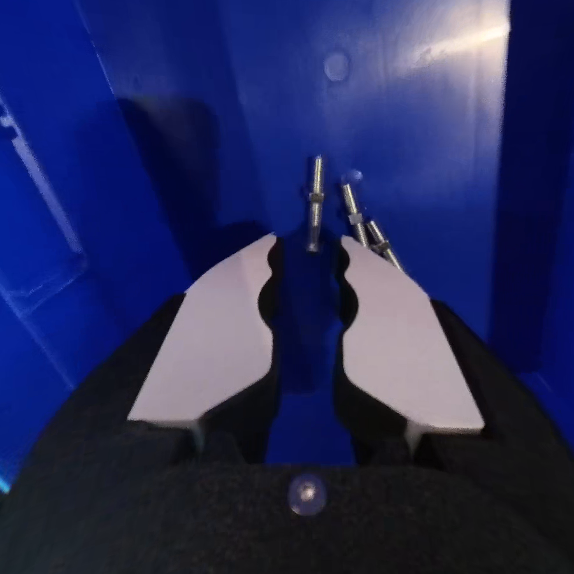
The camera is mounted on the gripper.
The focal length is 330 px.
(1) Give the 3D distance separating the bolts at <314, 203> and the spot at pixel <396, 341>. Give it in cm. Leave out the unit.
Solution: 8.3
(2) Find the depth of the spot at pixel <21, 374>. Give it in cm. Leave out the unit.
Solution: 9.8
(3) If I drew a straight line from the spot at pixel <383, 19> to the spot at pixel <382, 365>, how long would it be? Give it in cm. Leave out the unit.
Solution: 12.3
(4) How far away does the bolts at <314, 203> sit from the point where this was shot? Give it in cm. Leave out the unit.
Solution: 14.4
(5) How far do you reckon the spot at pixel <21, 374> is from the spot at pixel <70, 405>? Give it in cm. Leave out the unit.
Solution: 4.2
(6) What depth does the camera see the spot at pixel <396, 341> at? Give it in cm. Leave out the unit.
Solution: 8.0
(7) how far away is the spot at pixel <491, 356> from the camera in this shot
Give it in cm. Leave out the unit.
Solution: 7.5
